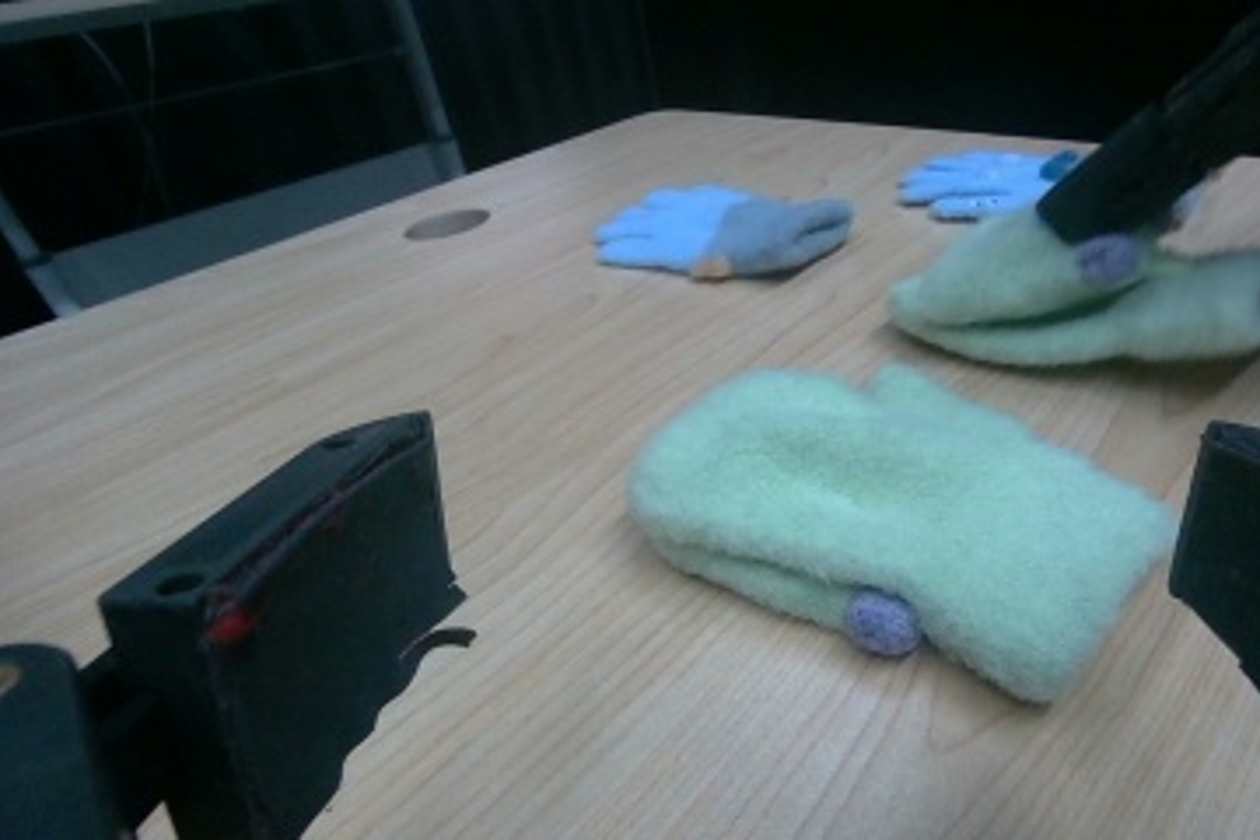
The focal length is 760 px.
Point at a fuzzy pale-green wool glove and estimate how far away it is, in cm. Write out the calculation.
Location: (876, 505)
Opposite edges: (678, 419), (1118, 609)
Size in the image = √((1118 − 678)² + (609 − 419)²) = 479 px
Real size ≈ 10.6 cm
Depth = focal length × real size / size in the image = 760 × 10.6 / 479 = 16.8 cm
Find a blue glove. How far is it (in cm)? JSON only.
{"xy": [708, 232], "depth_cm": 34.8}
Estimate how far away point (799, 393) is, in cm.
20.0
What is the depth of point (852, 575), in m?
0.157
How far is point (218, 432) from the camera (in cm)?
27.0
